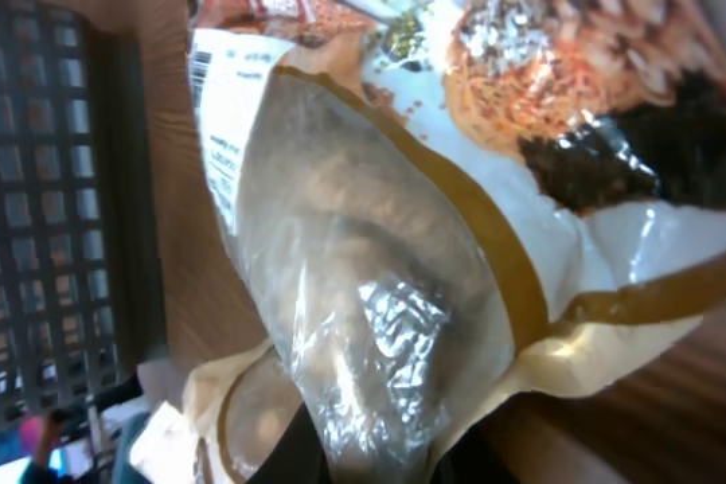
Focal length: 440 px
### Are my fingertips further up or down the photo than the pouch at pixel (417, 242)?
The fingertips are further down in the photo.

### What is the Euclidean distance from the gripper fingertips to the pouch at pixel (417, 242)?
From the fingertips, the distance to the pouch at pixel (417, 242) comes to 42 mm.

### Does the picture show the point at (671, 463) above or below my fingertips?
The point at (671, 463) appears below the fingertips in the picture.

